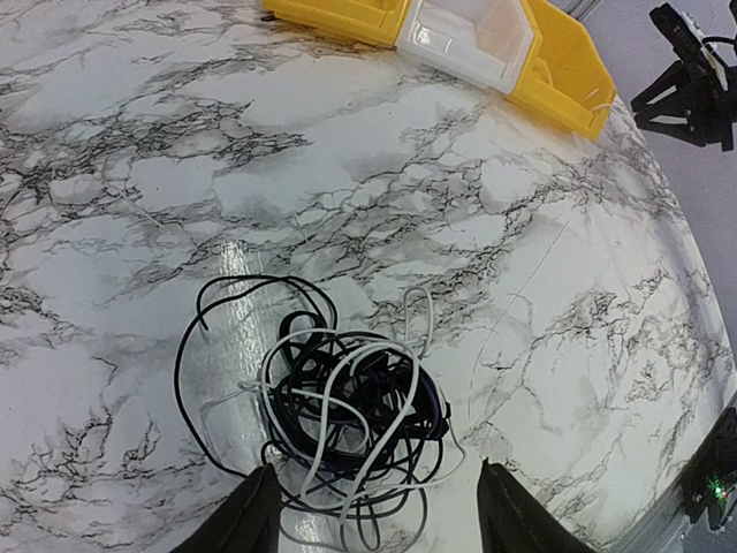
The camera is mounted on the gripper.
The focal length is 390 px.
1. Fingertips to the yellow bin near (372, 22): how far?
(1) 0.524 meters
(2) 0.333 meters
(2) 0.333 meters
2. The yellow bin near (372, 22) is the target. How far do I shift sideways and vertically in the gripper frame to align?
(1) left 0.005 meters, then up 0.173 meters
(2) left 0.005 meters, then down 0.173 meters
(1) left 0.005 meters, then up 0.173 meters
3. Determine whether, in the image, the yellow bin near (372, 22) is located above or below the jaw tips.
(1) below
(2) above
(2) above
